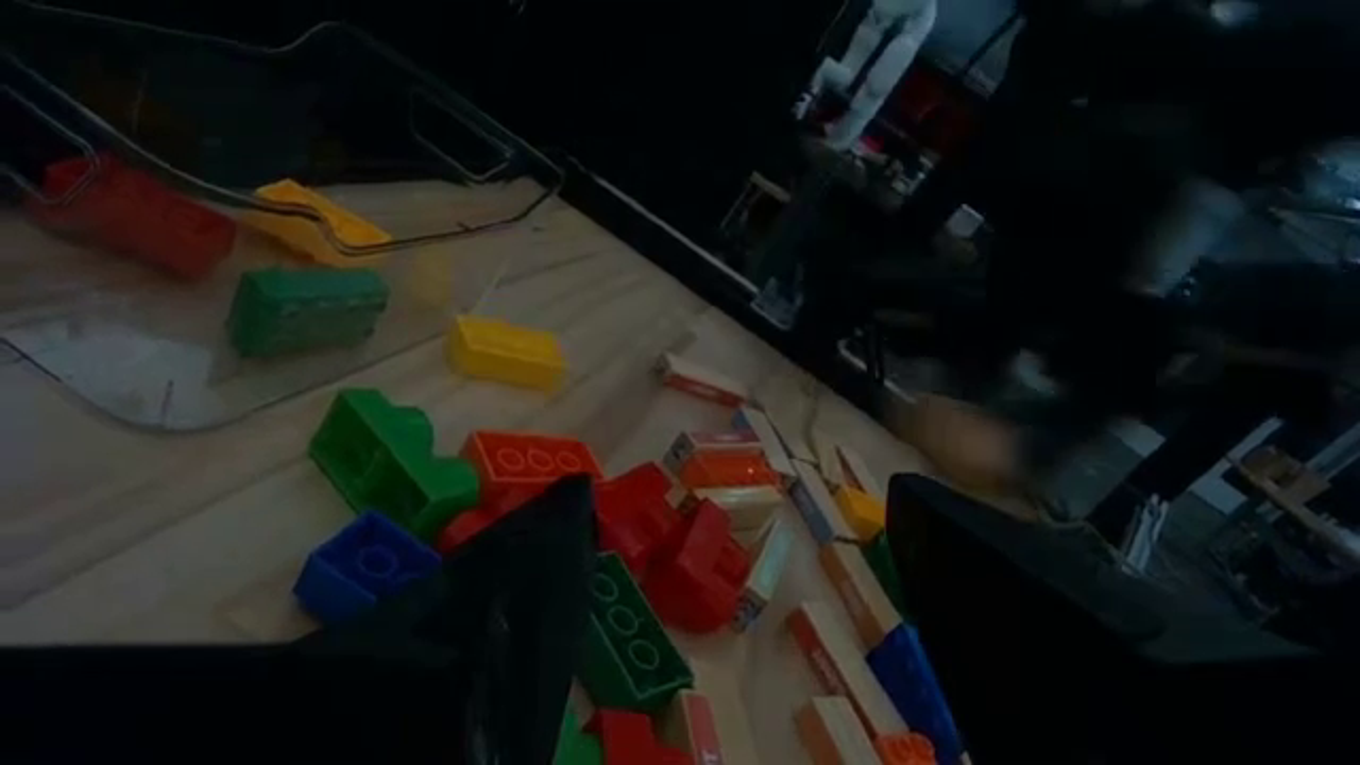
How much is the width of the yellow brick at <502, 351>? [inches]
1.4 inches
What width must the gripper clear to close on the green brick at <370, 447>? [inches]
1.8 inches
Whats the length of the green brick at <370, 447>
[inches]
2.7 inches
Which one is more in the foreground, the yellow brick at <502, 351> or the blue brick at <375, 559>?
the blue brick
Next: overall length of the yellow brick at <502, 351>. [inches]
2.7 inches
